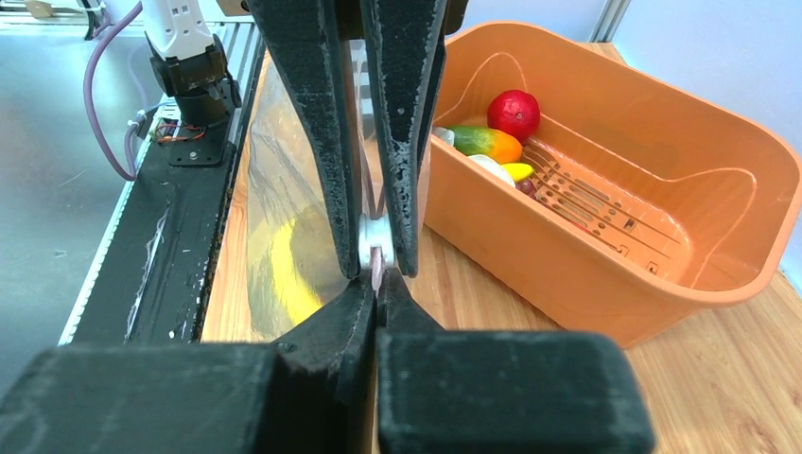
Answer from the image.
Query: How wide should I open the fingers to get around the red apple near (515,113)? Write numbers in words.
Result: Three inches.
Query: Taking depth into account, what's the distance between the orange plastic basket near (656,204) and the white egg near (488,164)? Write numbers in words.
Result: Ten inches.
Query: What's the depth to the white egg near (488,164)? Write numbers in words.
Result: Eighteen inches.
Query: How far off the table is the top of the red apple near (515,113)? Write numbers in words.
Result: Four inches.
